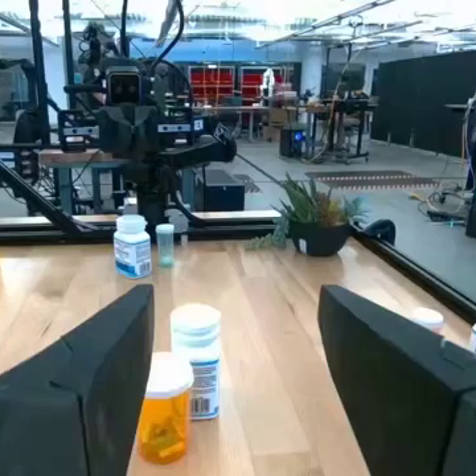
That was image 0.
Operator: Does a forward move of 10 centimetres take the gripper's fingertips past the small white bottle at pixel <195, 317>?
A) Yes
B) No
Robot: B
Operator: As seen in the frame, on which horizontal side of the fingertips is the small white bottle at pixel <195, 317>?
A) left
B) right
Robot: A
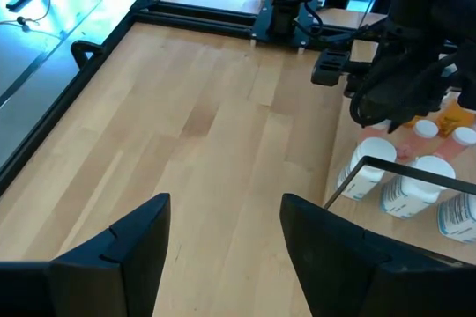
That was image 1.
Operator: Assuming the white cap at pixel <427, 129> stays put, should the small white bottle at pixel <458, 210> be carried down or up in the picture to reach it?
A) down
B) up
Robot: B
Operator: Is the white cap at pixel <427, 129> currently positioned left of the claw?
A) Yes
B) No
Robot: B
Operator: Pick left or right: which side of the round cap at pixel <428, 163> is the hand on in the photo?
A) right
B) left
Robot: B
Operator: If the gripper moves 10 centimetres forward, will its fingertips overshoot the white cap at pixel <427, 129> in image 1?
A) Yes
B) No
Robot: B
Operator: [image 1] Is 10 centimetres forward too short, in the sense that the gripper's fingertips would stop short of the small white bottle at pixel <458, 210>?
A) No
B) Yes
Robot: B
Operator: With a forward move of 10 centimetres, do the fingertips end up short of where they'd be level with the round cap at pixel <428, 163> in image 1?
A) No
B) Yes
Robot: B
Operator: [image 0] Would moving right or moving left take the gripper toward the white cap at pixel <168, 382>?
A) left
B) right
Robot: A
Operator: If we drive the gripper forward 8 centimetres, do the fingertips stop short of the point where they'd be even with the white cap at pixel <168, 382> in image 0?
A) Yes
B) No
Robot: A
